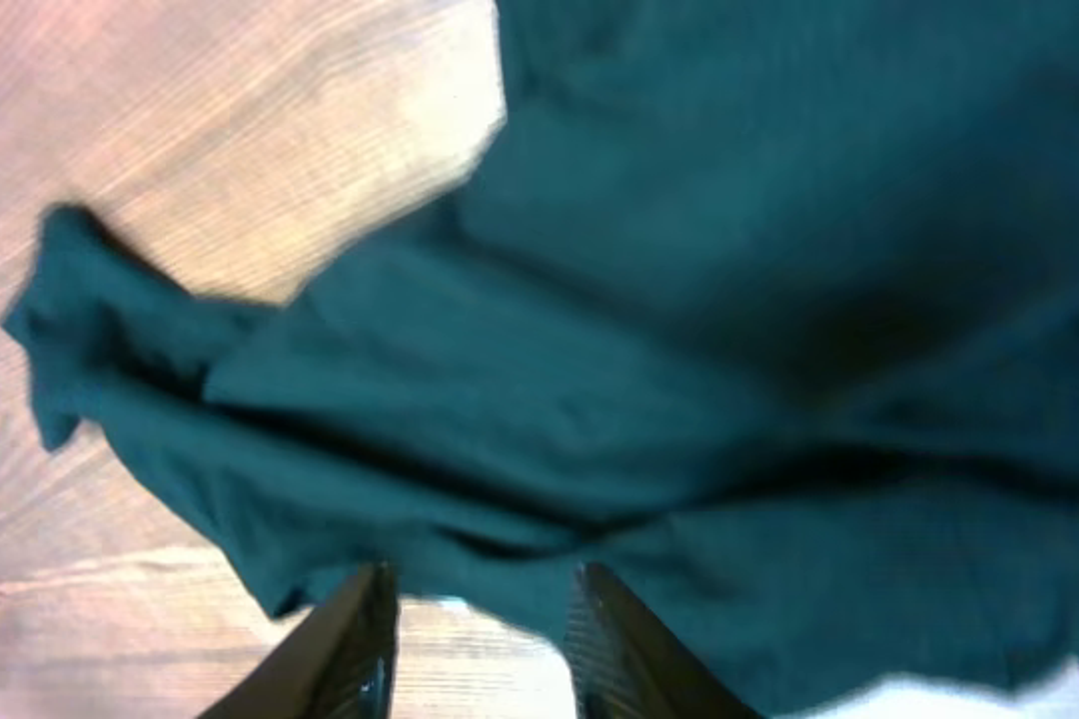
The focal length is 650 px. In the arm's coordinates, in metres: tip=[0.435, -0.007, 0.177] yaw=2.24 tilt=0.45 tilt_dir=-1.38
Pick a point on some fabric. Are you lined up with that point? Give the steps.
Fabric: pixel (718, 360)
Spot straight below the gripper: (649, 368)
Error right in the picture ≈ 0.023 m
Error up in the picture ≈ 0.005 m
Picture right, in the arm's axes = (cos(yaw), sin(yaw)) = (cos(2.24), sin(2.24)) = (-0.620, 0.784)
Picture up, in the arm's axes = (-sin(yaw), cos(yaw)) = (-0.784, -0.620)
Move = error right * picture right + error up * picture up = 0.023 * (-0.620, 0.784) + 0.005 * (-0.784, -0.620) = (-0.018, 0.015) m
Target = tip + move = (0.435, -0.007) + (-0.018, 0.015) = (0.417, 0.008) m
Length of the move = sqrt((-0.018)^2 + 0.015^2) = 0.023 m
Lined up (within 0.02 m)? 0.023 >= 0.02, so no
